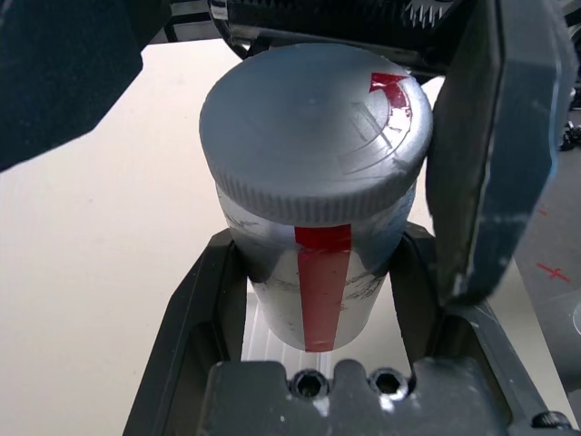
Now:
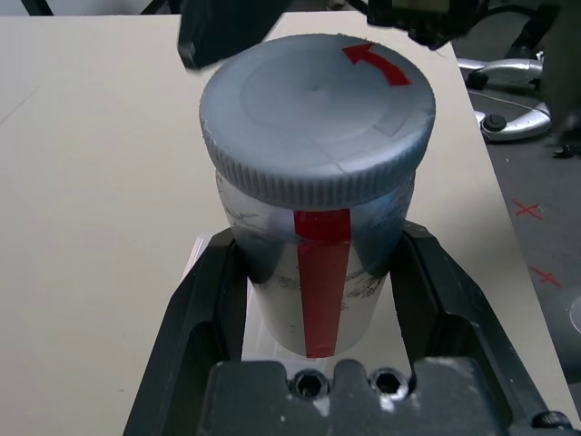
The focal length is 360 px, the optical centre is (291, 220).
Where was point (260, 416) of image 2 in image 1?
on the gripper
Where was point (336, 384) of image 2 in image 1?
on the gripper
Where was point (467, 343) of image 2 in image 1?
on the gripper
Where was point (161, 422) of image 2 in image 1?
on the gripper
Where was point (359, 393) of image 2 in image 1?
on the gripper
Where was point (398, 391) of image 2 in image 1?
on the gripper
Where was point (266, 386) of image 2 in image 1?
on the gripper
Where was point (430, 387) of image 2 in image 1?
on the gripper
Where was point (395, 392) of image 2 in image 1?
on the gripper
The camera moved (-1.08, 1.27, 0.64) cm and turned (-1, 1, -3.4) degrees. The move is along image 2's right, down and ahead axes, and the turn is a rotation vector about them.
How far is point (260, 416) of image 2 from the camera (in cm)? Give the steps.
In image 1: it moves with the camera, so can't triangulate
Depth by eye ≈ 5.6 cm
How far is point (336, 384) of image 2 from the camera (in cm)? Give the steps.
In image 1: it moves with the camera, so can't triangulate
Depth by eye ≈ 6.1 cm
